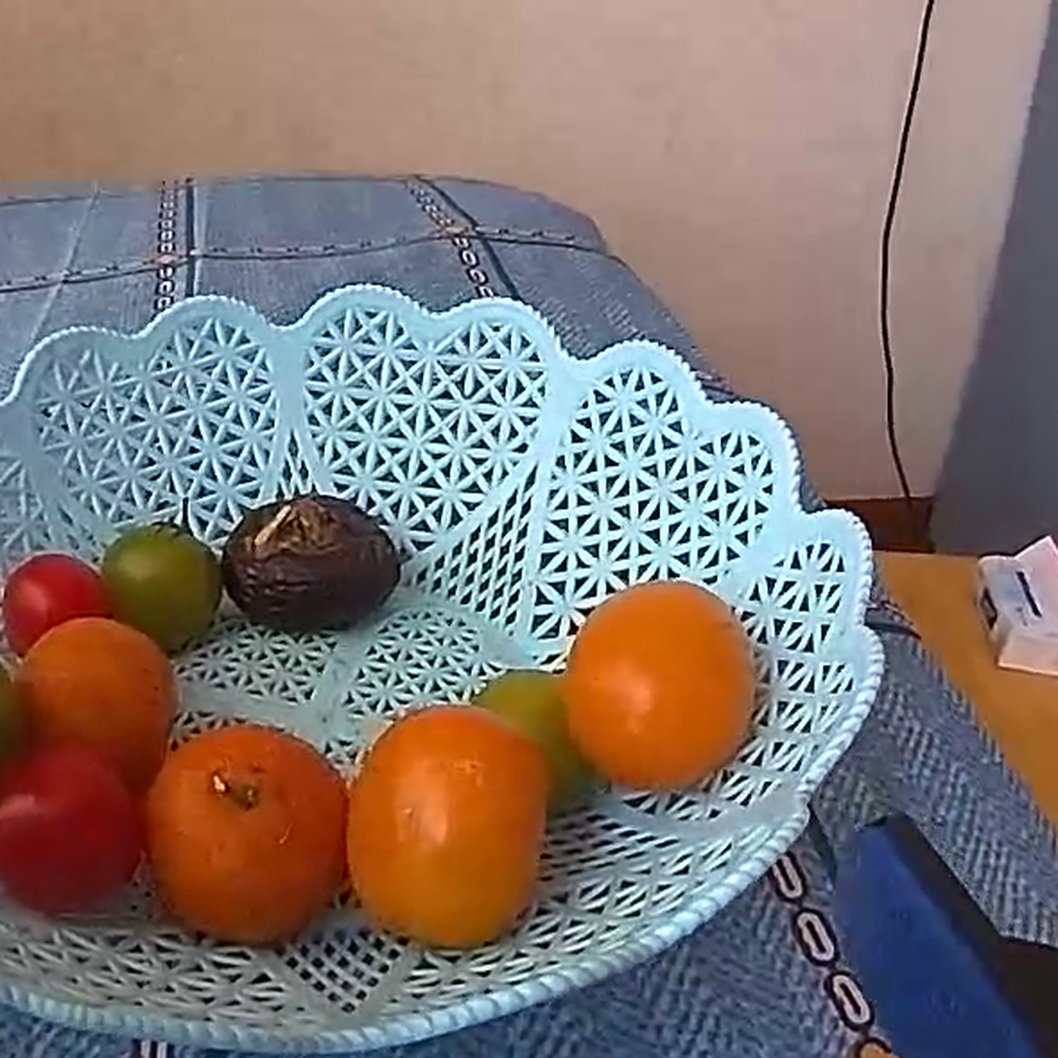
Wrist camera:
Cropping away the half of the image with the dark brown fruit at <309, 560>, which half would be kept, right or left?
right
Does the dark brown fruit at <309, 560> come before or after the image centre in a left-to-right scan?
before
